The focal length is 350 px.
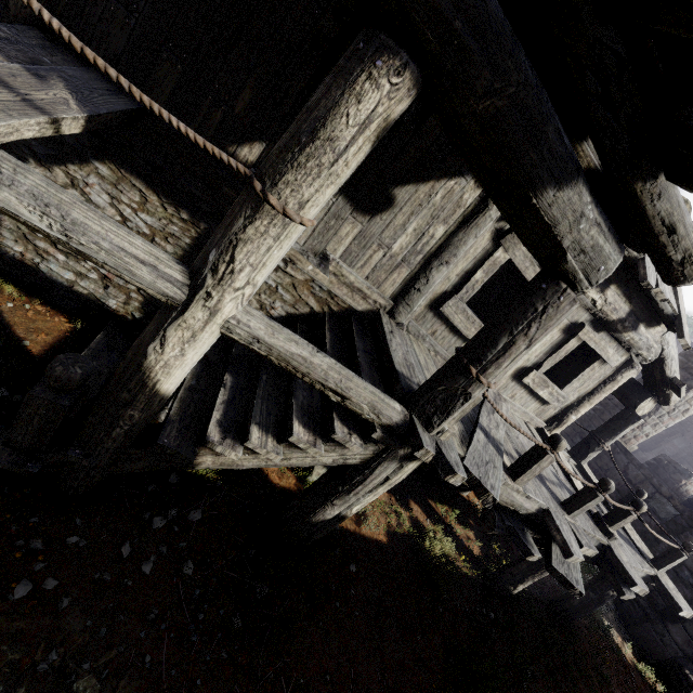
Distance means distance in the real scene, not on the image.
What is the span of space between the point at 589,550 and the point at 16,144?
8.29m

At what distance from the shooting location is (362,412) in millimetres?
3182

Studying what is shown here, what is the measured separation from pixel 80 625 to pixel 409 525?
4.93 meters

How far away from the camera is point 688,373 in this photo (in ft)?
38.7

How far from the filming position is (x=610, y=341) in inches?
250

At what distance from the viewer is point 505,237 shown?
491 centimetres

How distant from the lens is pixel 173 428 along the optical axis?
3.14 metres

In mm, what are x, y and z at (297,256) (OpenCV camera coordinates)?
(-646, -1185, 4543)

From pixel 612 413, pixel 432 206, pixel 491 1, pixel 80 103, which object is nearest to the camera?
pixel 491 1

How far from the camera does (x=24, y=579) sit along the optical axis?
2711 millimetres

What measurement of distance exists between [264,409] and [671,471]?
18809 mm

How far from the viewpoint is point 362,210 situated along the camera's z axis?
4402 mm

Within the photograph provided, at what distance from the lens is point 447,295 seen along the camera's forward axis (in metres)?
5.34

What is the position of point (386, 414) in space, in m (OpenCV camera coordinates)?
(0.37, 0.63, 3.25)

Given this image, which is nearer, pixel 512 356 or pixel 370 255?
pixel 512 356

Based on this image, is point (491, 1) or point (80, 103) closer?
point (491, 1)

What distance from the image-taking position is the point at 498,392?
6465 millimetres

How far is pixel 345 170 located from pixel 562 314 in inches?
87.9

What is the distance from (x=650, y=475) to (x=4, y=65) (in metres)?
16.3

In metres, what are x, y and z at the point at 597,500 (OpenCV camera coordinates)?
(3.52, 2.17, 4.87)

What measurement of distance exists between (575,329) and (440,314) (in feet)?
8.29

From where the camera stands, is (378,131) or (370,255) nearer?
(378,131)

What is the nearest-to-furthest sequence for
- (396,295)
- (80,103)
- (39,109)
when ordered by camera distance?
(39,109) < (80,103) < (396,295)
